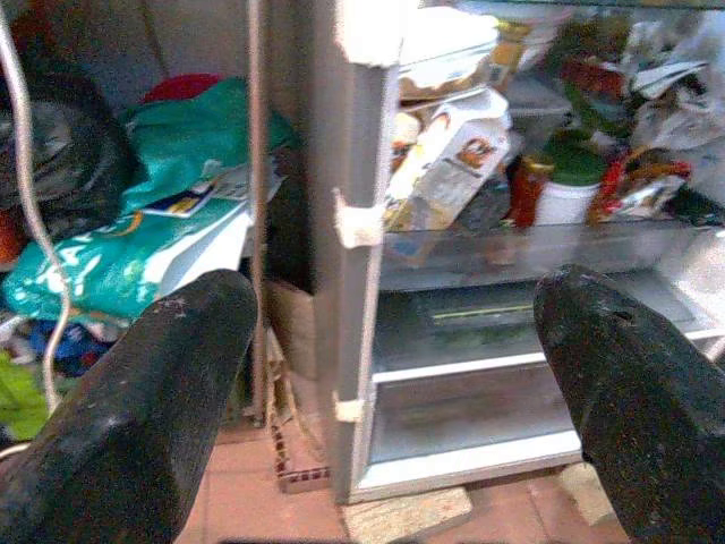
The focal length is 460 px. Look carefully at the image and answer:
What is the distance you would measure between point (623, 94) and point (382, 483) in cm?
65.6

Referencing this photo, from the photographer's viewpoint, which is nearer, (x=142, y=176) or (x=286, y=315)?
(x=142, y=176)

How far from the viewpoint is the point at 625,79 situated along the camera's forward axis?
601 mm

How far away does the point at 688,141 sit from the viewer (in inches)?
22.72

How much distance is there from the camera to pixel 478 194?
1.806ft

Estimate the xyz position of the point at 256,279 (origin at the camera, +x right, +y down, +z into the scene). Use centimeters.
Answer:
(-14.8, 0.9, 64.0)

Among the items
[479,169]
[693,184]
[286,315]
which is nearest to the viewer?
[479,169]

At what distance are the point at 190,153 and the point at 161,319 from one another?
1.846 ft

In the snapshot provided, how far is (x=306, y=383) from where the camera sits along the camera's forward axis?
2.954 feet

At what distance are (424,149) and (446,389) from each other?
29.9 cm

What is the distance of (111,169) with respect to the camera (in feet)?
1.744

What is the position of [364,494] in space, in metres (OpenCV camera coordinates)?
(0.002, 0.349, 0.723)

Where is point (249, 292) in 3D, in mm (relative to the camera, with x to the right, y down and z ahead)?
(-24, 4, 99)

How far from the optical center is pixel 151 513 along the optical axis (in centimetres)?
6.3

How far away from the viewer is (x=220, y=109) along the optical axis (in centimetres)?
66.3

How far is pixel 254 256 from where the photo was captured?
61.0 centimetres

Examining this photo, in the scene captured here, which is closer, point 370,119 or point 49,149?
point 370,119

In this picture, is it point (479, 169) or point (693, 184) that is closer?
point (479, 169)

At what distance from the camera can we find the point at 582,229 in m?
0.620

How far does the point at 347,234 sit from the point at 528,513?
2.272ft

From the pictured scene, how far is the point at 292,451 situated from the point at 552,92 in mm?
710

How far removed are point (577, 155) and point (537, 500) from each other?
0.604 meters

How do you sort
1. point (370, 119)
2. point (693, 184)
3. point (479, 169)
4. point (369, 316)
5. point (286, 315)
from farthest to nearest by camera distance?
point (286, 315), point (693, 184), point (479, 169), point (369, 316), point (370, 119)
